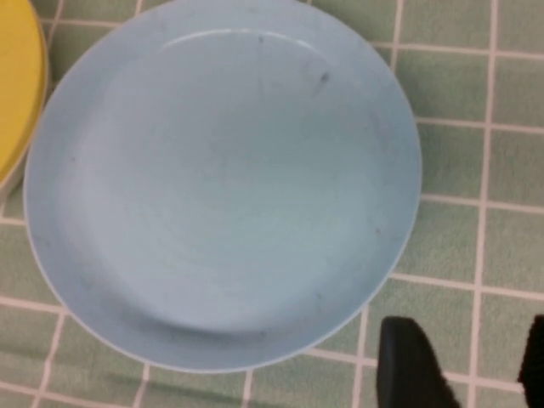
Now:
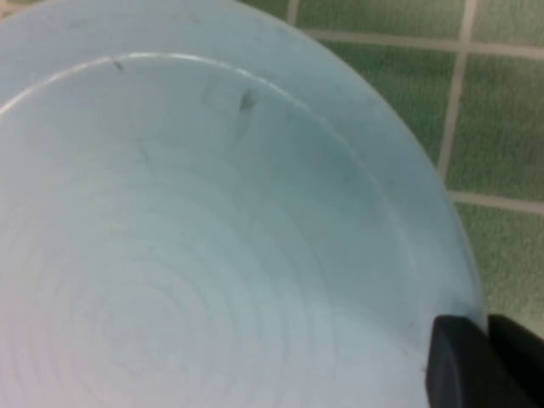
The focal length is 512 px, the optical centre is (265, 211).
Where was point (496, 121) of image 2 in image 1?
[426, 74]
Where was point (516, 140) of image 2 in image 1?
[437, 84]
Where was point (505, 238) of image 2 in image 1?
[434, 136]
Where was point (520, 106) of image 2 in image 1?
[439, 66]
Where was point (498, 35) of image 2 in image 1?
[425, 30]
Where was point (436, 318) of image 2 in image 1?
on the gripper
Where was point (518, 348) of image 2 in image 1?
on the gripper
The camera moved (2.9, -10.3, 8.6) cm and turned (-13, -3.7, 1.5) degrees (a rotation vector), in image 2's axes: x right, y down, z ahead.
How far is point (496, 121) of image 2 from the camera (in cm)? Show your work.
Same point in image 1: (426, 74)
Lens distortion: small
With the camera's turn undone = (426, 74) rotated by (13, 3.7, -1.5) degrees = (475, -72)
Parallax in y = -72 - 121 = -193 px
Pixels from centre = -72 - 211 = -283 px
Depth = (focal length * move down - pixels from centre * move ahead) / parallax = (512 * (-10.3) - (-283) * 8.6) / (-193) = (-5273.6 - (-2433.8)) / (-193) = -2839.8 / (-193) = 14.7 cm
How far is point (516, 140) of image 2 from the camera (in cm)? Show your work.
Same point in image 1: (437, 84)
Lens distortion: small
With the camera's turn undone = (437, 84) rotated by (13, 3.7, -1.5) degrees = (487, -60)
Parallax in y = -60 - 140 = -200 px
Pixels from centre = -60 - 211 = -271 px
Depth = (focal length * move down - pixels from centre * move ahead) / parallax = (512 * (-10.3) - (-271) * 8.6) / (-200) = (-5273.6 - (-2330.6)) / (-200) = -2943 / (-200) = 14.7 cm
